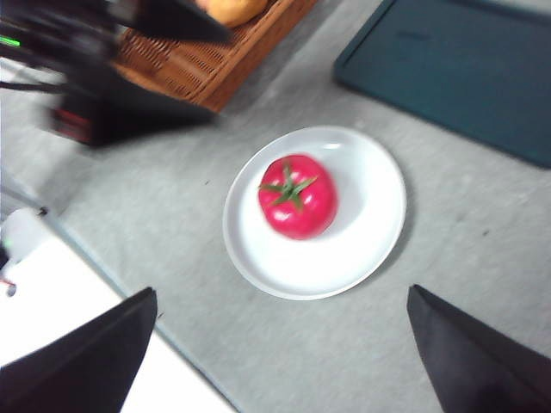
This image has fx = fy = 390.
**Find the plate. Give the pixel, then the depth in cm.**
column 362, row 233, 37.5 centimetres

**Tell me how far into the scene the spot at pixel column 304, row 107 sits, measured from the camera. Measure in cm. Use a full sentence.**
The spot at pixel column 304, row 107 lies at roughly 46.1 centimetres from the camera.

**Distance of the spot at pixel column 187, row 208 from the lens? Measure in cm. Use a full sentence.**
The z-distance from the camera to the spot at pixel column 187, row 208 is 45.7 centimetres.

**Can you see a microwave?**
no

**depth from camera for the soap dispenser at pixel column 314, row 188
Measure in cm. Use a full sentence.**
I can't spot any soap dispenser.

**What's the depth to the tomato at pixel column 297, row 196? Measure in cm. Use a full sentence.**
The camera's distance to the tomato at pixel column 297, row 196 comes out to 34.3 centimetres.

